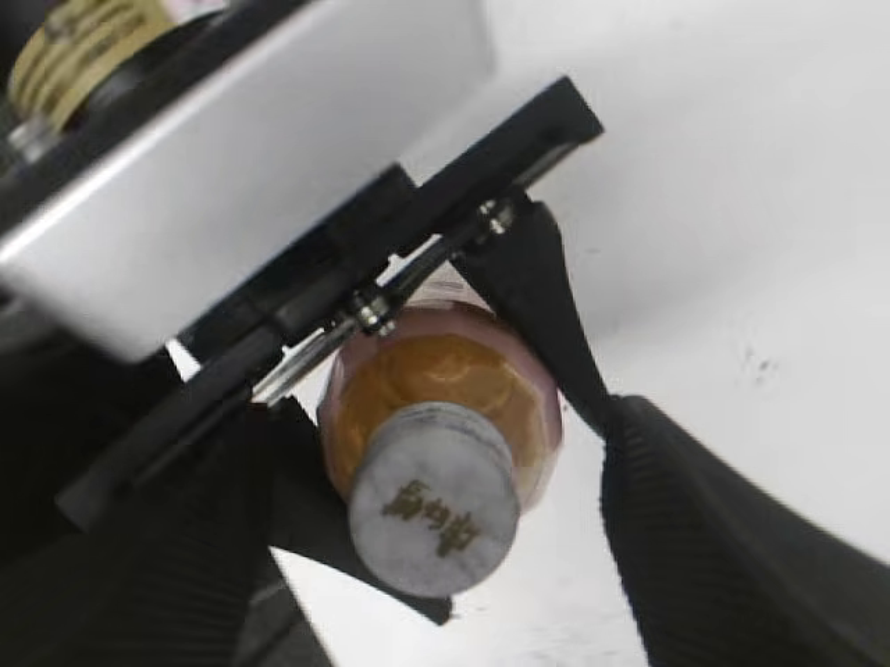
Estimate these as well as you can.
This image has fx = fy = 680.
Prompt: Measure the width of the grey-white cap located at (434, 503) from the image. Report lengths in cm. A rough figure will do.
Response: 3

